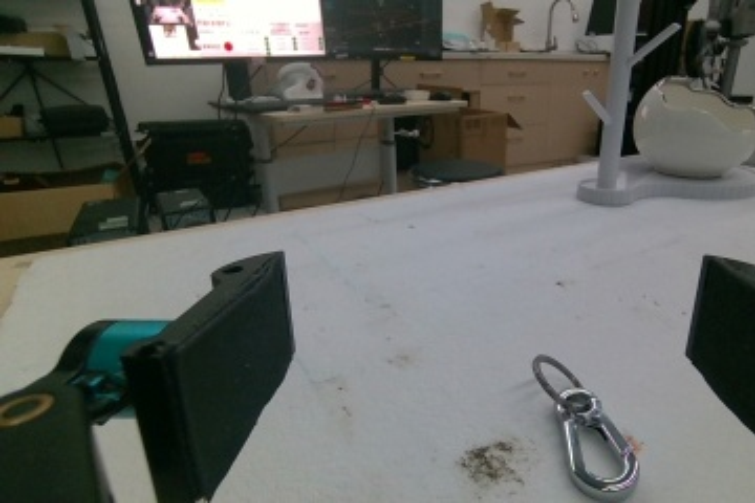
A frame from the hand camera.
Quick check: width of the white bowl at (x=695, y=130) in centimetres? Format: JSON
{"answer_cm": 12.5}
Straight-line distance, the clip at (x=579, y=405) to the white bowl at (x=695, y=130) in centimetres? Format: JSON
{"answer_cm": 40.8}
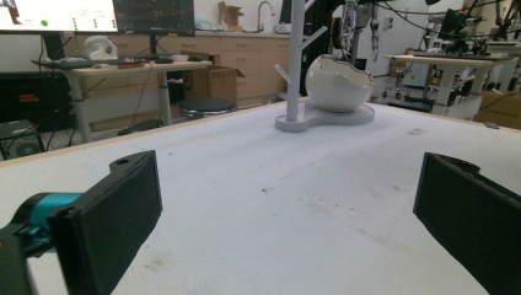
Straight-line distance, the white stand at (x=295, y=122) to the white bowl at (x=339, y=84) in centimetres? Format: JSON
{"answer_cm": 11.5}
